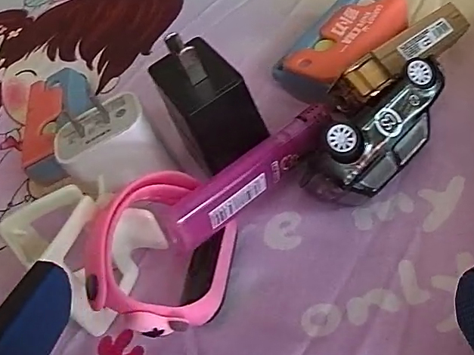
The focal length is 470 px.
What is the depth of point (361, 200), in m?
0.163
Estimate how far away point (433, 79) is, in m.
0.169
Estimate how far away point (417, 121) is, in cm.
16.4
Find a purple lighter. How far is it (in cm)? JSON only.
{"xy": [190, 222], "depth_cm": 15.3}
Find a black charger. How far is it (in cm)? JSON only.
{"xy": [206, 96], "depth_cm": 16.4}
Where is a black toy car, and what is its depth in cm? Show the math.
Pixel: (362, 150)
Endpoints: (356, 111), (407, 162)
Size in the image = sqrt((407 - 356)**2 + (162 - 111)**2) = 72 px
True size ~ 2.6 cm
Depth = focal length * true size / size in the image = 470 * 2.6 / 72 = 17.0 cm
